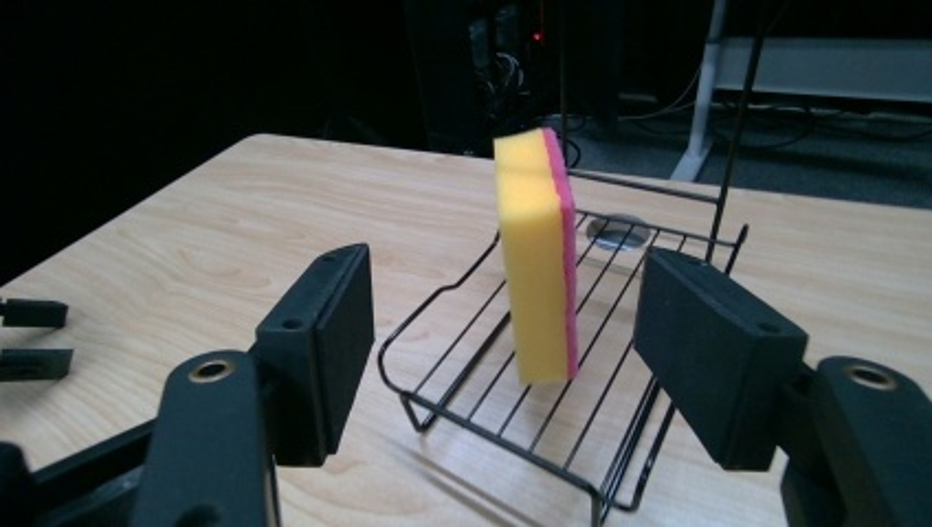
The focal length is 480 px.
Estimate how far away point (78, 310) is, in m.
0.436
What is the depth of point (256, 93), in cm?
121.8
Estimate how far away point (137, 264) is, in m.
0.479
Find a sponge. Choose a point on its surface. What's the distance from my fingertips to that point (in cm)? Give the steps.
Where the fingertips would meet: at (502, 291), depth ~ 11.2 cm
Sponge: at (533, 181), depth ~ 19.7 cm
Ahead = object depth - fingertip depth = 19.7 - 11.2 = 8.5 cm
Right of the fingertips ~ 1.9 cm
Down from the fingertips ~ -4.0 cm
Total distance = sqrt(ahead**2 + right**2 + down**2) = sqrt(8.5**2 + 1.9**2 + (-4.0)**2) = 9.6 cm
